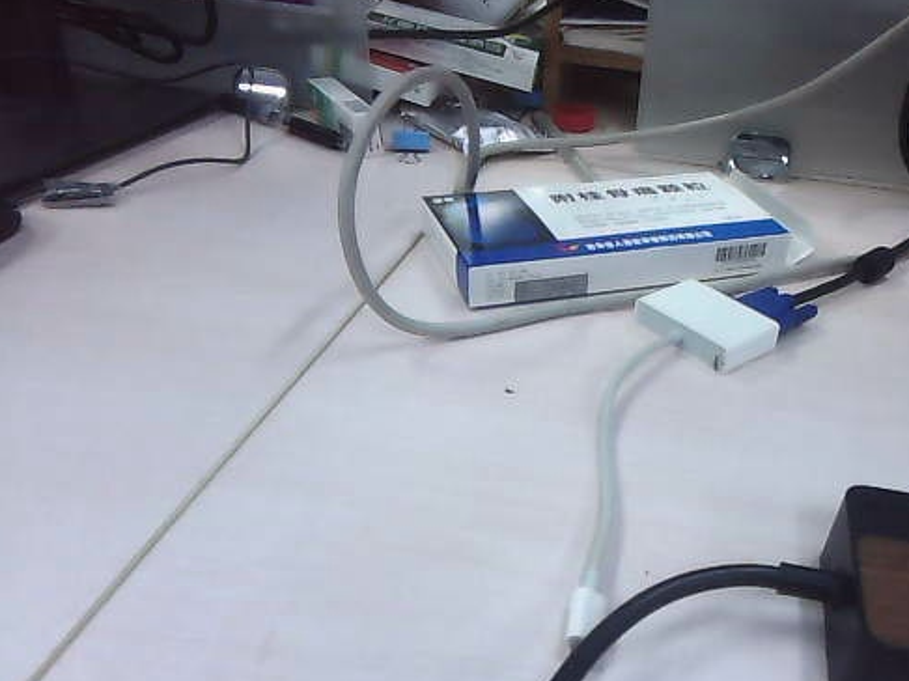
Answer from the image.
How far off is the white adapter seen at (723, 333) from whoever took this picture?

The z-distance from the camera to the white adapter seen at (723, 333) is 0.39 meters.

Let me know the length of the white adapter seen at (723, 333).

The real-world length of the white adapter seen at (723, 333) comes to approximately 0.06 meters.

